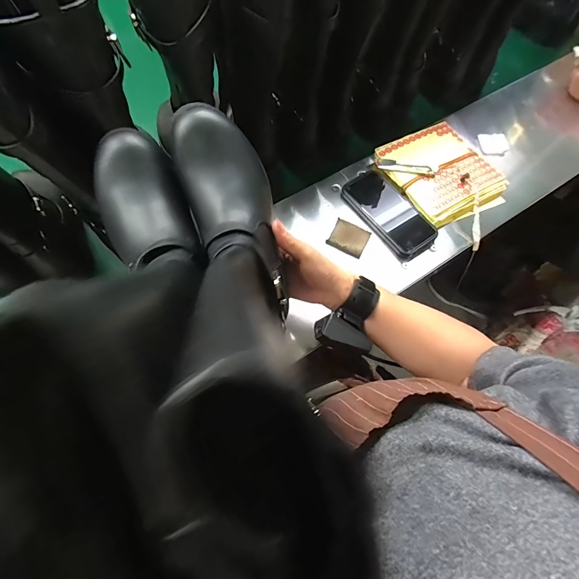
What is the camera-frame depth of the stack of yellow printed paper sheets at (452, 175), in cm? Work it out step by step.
Edges: (404, 136), (474, 212)
Physical size across the view ~ 18.2 cm
Apparent size = sqrt((474 - 404)**2 + (212 - 136)**2) = 103 px
Focal length ~ 330 px
Depth = focal length * physical size / apparent size = 330 * 18.2 / 103 = 58.3 cm
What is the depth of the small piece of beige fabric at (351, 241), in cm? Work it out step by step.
Edges: (332, 230), (365, 247)
Physical size across the view ~ 5.9 cm
Apparent size = sqrt((365 - 332)**2 + (247 - 230)**2) = 37 px
Depth = focal length * physical size / apparent size = 330 * 5.9 / 37 = 52.6 cm
